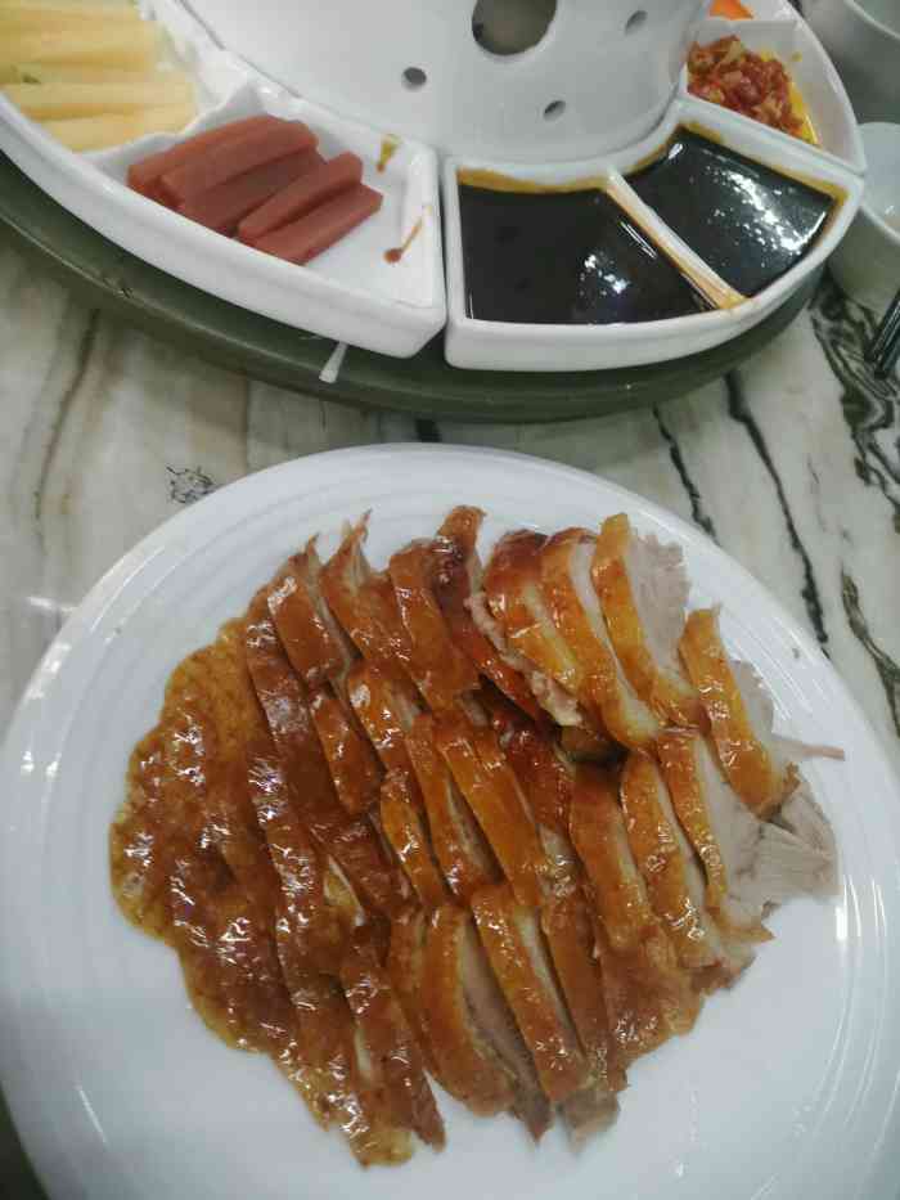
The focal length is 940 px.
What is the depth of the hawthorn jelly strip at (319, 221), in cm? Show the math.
Endpoints: (268, 255), (379, 194)
Physical size ≈ 5.0 cm
Apparent size = √((379 - 268)² + (255 - 194)²) = 127 px
Depth = focal length × physical size / apparent size = 940 × 5.0 / 127 = 37.0 cm
